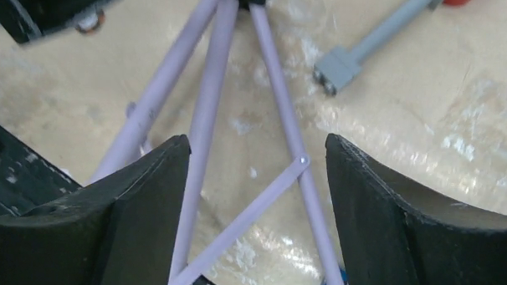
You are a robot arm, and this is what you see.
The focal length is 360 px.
**Question:** Suppose the planner flips the frame vertically. Which side, left or right, holds the lilac tripod at (125, 151)?
**Answer:** left

**Question:** To get the lilac tripod at (125, 151) more centred, should the arm rotate the camera a bit left?
**Answer:** yes

